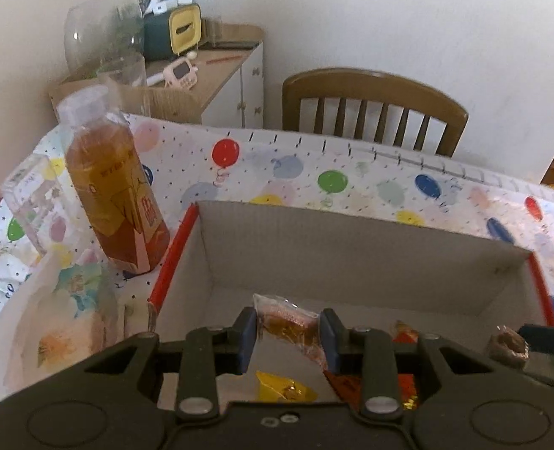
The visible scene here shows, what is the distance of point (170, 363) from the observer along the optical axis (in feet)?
0.29

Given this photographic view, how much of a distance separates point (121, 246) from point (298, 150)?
28.0 cm

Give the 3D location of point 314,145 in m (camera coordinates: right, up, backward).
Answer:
(0.057, 0.122, -0.469)

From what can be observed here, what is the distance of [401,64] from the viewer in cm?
90.2

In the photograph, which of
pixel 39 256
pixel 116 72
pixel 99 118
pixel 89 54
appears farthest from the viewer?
pixel 89 54

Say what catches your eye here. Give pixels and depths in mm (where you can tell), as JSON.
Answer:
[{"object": "wooden chair", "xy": [373, 96], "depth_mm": 681}, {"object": "open cardboard box", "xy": [179, 245], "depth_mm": 200}, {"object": "clear cup", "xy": [30, 203]}, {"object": "cluttered cabinet", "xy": [229, 64], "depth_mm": 683}, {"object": "clear-wrapped brown snack", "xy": [284, 324]}, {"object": "tea bottle", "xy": [114, 190], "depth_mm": 232}]

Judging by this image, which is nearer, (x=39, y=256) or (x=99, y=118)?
(x=99, y=118)

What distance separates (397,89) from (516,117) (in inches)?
27.35

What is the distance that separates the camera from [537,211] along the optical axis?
0.39m

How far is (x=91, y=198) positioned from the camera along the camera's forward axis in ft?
0.75

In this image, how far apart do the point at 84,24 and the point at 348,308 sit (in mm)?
660

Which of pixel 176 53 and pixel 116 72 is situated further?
pixel 176 53

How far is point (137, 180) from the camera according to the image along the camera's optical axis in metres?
0.25

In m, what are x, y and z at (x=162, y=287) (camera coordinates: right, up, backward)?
(-0.069, -0.037, -0.178)

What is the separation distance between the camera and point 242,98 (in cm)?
77.1

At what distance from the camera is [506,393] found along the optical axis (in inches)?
1.98

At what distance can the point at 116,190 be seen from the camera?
0.23 metres

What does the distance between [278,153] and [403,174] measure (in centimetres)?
18.1
